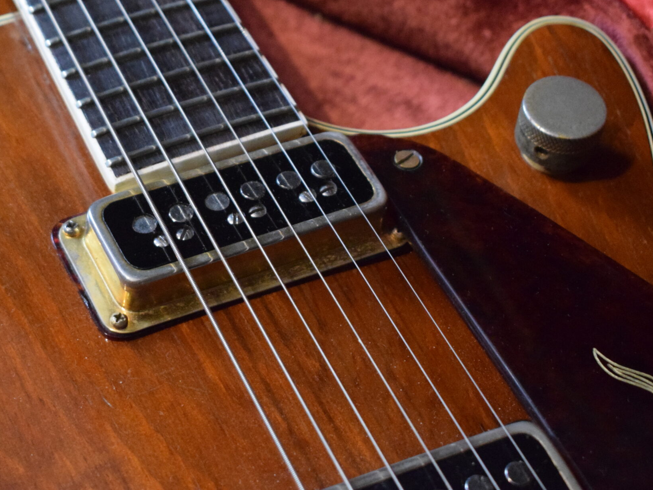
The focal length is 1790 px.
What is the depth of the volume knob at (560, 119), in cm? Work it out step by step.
Edges: (559, 75), (559, 175)
Actual span ≈ 2.6 cm
Apparent span = 175 − 75 = 100 px
Distance from the camera = focal length × actual span ÷ apparent span = 1790 × 2.6 ÷ 100 = 46.5 cm
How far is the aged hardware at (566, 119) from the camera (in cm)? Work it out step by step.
Edges: (560, 75), (560, 174)
Actual span ≈ 2.6 cm
Apparent span = 174 − 75 = 99 px
Distance from the camera = focal length × actual span ÷ apparent span = 1790 × 2.6 ÷ 99 = 47.0 cm
